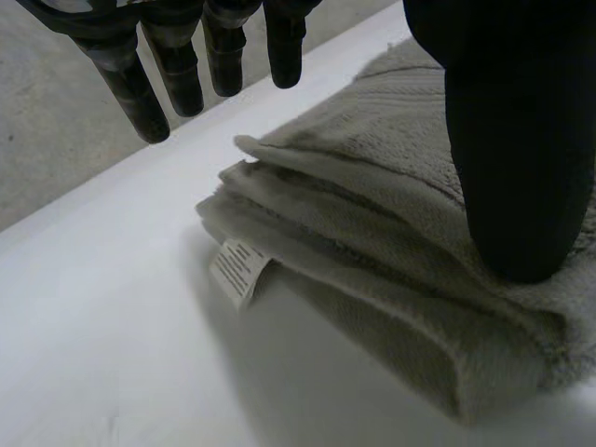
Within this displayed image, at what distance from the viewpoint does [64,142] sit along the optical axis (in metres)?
0.536

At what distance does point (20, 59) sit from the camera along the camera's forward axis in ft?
1.589

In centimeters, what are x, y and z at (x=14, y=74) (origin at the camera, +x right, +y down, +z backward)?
(-38.2, -20.4, -48.7)

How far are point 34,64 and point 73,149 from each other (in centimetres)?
11.8

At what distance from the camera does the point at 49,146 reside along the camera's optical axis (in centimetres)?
52.9

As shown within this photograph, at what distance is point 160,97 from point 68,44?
0.134m

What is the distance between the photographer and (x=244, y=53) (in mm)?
619

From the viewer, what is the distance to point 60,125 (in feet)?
1.730

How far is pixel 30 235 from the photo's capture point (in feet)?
1.561

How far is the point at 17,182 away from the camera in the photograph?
524mm

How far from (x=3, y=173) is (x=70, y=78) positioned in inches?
6.49

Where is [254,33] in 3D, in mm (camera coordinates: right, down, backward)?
(-75, -326, -615)

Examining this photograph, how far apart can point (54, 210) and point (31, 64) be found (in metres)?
0.199

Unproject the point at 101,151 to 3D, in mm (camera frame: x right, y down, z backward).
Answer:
(-306, -116, -561)

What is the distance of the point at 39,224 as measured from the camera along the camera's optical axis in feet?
1.620

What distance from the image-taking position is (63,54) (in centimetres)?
50.4
